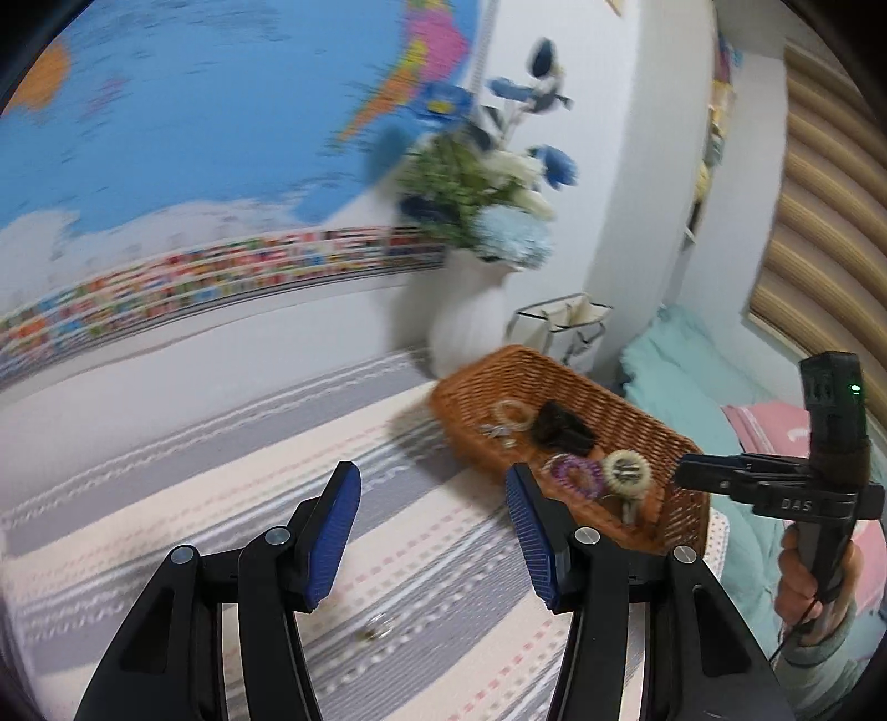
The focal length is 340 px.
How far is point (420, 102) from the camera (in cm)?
24.2
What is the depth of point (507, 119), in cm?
30.1
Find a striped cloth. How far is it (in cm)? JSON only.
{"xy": [432, 554], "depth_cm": 24.6}
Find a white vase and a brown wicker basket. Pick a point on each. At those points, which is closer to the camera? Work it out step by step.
White vase: pixel (469, 321), depth ≈ 37.8 cm
Brown wicker basket: pixel (672, 514), depth ≈ 26.6 cm
Compare the depths: 26.6 < 37.8
Answer: brown wicker basket
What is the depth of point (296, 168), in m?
0.24
